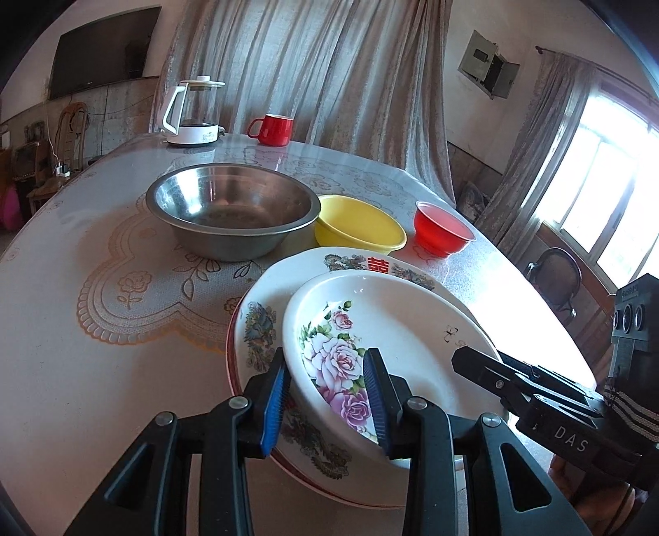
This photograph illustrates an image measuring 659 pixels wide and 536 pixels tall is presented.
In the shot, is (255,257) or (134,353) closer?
(134,353)

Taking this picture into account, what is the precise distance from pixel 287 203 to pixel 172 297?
15.7cm

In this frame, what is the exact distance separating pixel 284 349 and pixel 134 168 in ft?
1.542

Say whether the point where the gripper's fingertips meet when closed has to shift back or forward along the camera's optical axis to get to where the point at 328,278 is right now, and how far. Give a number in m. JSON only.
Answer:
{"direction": "forward", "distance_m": 0.039}

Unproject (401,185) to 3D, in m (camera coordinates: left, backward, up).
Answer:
(-0.214, -0.666, 0.295)

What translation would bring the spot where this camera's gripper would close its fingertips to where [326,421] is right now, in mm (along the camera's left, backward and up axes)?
(0, 37, -20)

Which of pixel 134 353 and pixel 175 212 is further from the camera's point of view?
pixel 175 212

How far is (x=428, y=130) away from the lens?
1.584 m

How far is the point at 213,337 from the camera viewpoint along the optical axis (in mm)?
162

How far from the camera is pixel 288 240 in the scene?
0.278m

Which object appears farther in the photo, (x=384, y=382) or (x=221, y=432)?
(x=384, y=382)

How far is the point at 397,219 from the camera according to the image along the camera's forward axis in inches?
17.24

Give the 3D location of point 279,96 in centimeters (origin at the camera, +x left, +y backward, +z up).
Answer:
(32.4, -133.7, 130.0)

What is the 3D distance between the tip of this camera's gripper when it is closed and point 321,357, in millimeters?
17

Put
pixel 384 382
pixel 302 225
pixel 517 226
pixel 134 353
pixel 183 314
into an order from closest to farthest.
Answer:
1. pixel 384 382
2. pixel 134 353
3. pixel 183 314
4. pixel 302 225
5. pixel 517 226

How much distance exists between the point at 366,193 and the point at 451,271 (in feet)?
0.810

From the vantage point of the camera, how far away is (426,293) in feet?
0.613

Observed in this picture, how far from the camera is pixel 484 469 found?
49 millimetres

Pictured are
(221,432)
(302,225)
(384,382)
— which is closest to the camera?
(221,432)

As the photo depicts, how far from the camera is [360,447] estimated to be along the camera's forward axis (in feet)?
0.291

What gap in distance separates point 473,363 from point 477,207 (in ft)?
8.815

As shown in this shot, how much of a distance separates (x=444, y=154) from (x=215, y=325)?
2.134 meters

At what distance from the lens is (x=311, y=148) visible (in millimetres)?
695

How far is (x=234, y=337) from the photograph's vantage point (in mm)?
121

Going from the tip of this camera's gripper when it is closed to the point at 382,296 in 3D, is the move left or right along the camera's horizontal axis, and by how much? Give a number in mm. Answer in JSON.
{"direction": "right", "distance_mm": 41}

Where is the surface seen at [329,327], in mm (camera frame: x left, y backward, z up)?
(-1, -161, -25)

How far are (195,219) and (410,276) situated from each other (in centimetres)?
22.8
